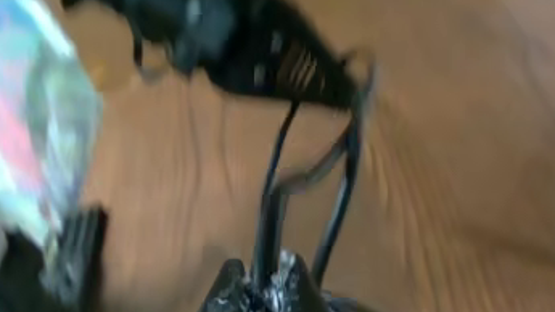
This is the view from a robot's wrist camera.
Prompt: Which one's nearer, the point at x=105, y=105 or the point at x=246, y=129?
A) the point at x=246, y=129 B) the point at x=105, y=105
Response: A)

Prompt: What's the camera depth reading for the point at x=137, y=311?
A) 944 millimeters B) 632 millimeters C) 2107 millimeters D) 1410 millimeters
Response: B)

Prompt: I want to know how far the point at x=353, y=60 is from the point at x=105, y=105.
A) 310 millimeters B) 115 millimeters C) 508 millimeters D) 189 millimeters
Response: C)

